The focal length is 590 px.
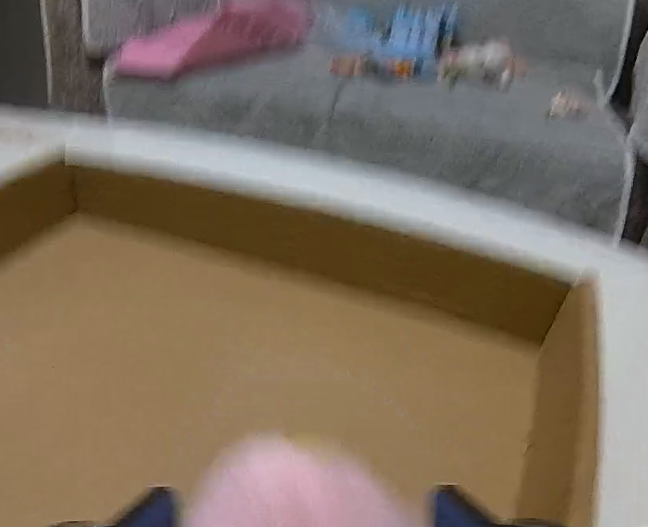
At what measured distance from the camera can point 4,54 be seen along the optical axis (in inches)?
80.25

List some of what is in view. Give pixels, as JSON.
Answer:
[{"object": "shallow cardboard tray", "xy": [570, 377]}]

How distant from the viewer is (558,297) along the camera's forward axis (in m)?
0.268

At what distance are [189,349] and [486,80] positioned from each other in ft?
3.658

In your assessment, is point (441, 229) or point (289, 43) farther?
point (289, 43)

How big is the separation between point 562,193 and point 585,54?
0.574m

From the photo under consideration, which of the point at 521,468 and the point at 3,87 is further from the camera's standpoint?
the point at 3,87

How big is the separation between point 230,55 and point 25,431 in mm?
1164

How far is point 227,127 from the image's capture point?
1199 mm

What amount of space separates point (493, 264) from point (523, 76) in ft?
3.691

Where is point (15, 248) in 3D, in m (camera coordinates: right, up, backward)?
(-0.187, 0.015, -0.327)

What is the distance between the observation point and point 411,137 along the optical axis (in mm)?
1055

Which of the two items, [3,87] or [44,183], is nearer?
[44,183]

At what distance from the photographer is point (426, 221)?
1.318 feet

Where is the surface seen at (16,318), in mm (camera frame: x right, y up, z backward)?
(-154, -23, -267)

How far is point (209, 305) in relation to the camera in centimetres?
28.7

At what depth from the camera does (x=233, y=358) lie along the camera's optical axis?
25.3 cm

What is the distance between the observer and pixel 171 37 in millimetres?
1307
